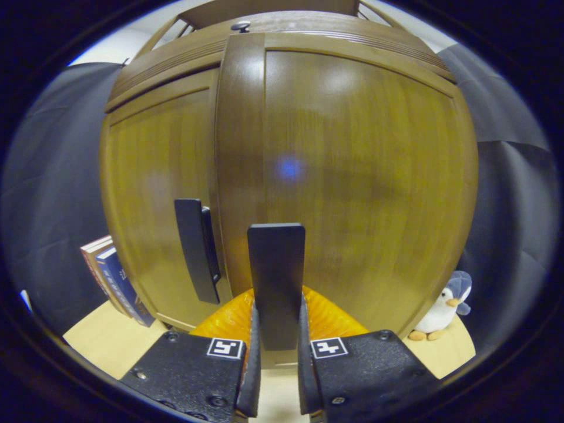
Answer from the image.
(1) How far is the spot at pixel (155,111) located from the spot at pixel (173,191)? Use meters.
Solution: About 0.112 m.
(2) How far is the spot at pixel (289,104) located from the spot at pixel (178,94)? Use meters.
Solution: About 0.122 m.
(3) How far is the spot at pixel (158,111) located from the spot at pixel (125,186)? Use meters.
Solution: About 0.122 m.
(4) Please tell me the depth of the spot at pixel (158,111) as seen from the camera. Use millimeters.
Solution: Maybe 148 mm.
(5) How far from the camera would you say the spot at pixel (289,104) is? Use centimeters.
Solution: It's about 14.8 cm away.
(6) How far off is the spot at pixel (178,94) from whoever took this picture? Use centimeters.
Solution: It's roughly 14.1 cm from the lens.
